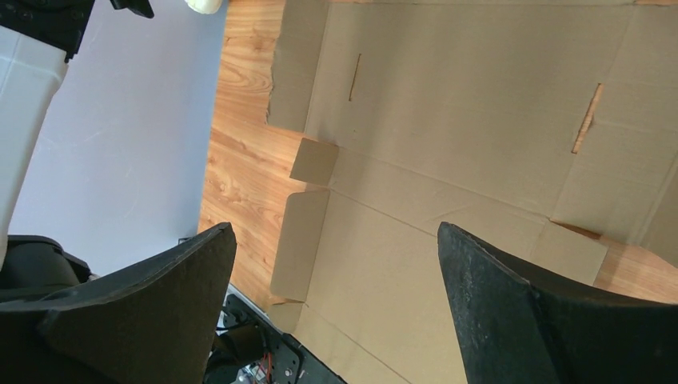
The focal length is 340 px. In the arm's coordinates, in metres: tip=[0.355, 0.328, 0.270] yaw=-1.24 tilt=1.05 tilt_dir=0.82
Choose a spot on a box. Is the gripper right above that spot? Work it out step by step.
Box: pixel (486, 110)
Spot straight below the gripper: (491, 205)
Offset right in the picture ≈ -0.003 m
Offset up in the picture ≈ 0.096 m
Picture right, in the arm's axes = (cos(yaw), sin(yaw)) = (cos(-1.24), sin(-1.24)) = (0.325, -0.946)
Picture up, in the arm's axes = (-sin(yaw), cos(yaw)) = (0.946, 0.325)
Move = offset right × picture right + offset up × picture up = -0.003 × (0.325, -0.946) + 0.096 × (0.946, 0.325) = (0.090, 0.034) m
Goal = tip + move = (0.355, 0.328) + (0.090, 0.034) = (0.445, 0.362) m
Distance to move = √(0.090² + 0.034²) = 0.096 m
Lined up (within 0.02 m)? 0.096 ≥ 0.02, so no
